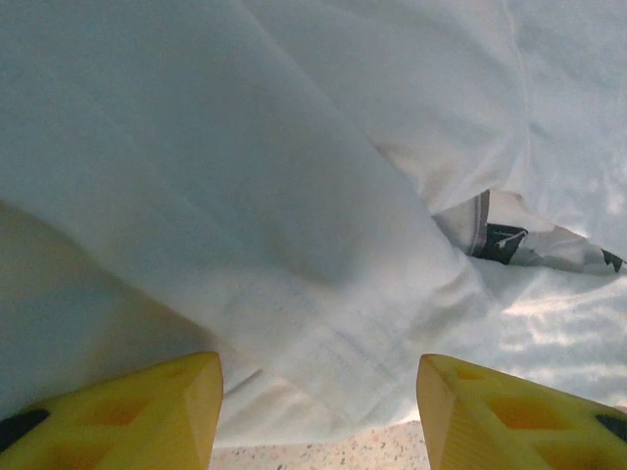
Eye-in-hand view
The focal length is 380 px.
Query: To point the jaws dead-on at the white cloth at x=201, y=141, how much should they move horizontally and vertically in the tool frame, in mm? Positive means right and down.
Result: [-26, -53]
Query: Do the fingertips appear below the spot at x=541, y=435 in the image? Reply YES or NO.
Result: NO.
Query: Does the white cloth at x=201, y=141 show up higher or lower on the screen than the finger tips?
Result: Higher.
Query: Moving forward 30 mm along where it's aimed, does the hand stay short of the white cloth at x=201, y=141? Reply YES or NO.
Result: NO.
